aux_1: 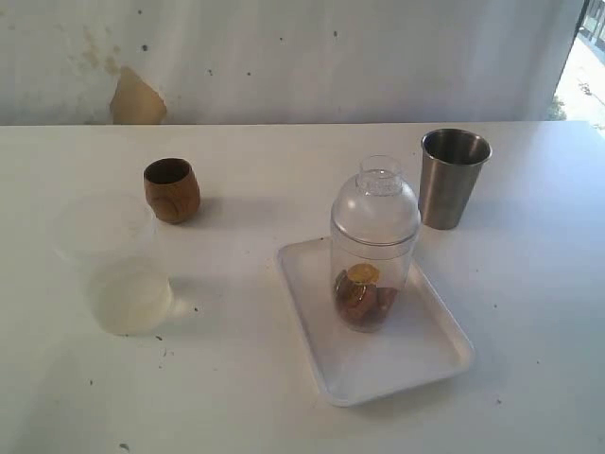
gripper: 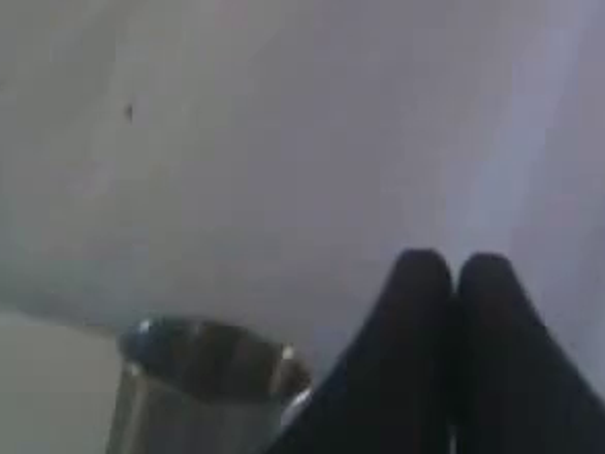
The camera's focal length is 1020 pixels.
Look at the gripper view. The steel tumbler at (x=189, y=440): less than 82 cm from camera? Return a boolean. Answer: True
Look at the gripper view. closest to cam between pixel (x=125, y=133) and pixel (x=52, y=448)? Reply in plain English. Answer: Pixel (x=52, y=448) is closer to the camera.
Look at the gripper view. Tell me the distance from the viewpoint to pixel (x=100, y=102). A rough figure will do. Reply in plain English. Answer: 80 cm.
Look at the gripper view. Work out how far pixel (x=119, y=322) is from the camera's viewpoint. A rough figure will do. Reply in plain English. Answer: I'd say 83 cm.
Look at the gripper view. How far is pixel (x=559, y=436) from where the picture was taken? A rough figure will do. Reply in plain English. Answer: Roughly 8 cm from the viewpoint.
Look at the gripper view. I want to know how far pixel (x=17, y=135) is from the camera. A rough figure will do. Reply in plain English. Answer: That's 82 cm.
